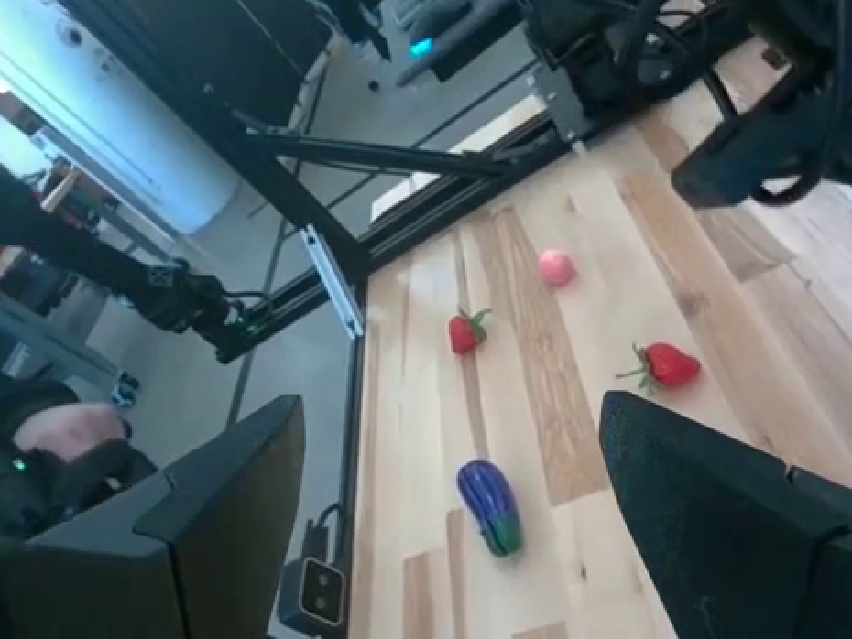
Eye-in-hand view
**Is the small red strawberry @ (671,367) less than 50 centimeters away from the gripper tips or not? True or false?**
true

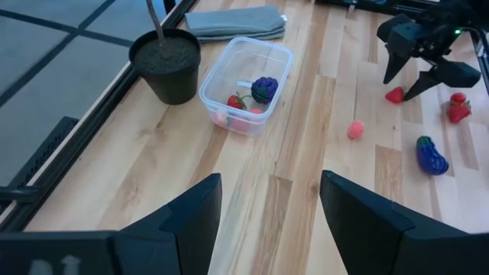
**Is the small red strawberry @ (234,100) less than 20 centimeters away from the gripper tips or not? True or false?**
false

